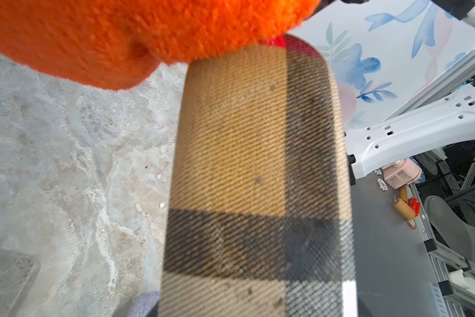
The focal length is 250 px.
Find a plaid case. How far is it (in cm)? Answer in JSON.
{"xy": [258, 303], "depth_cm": 6.2}
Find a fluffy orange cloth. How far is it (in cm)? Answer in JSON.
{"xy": [92, 8], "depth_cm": 6.5}
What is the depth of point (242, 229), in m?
0.07
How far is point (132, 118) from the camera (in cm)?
38.7
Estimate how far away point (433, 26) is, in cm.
53.9
